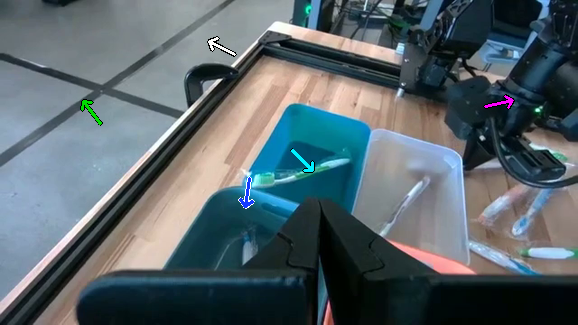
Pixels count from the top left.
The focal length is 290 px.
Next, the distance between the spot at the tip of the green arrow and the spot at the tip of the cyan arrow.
Roughly 193.7 cm.

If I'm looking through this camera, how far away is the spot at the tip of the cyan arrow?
Roughly 40.0 cm.

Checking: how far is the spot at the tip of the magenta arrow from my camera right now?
Roughly 35.0 cm.

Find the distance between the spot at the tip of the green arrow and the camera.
Roughly 177.8 cm.

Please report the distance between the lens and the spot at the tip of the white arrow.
Roughly 243.4 cm.

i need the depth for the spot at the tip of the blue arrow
Roughly 32.2 cm.

